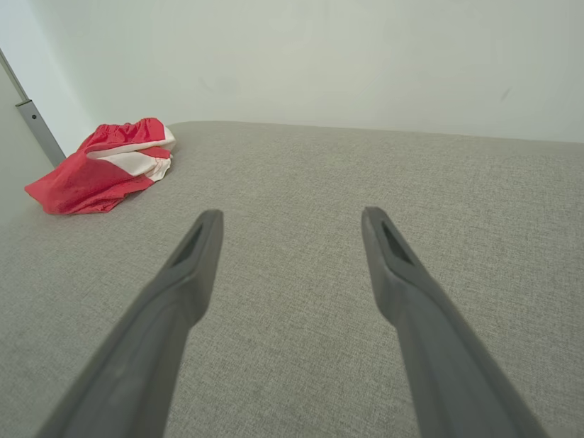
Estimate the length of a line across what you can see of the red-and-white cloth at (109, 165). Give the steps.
Physical span ≈ 18.3 cm
Opposite edges: (42, 207), (167, 129)
Apparent span = √((167 − 42)² + (207 − 129)²) = 147 px
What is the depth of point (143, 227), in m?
0.33
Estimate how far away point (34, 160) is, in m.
0.97
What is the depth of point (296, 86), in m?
0.63
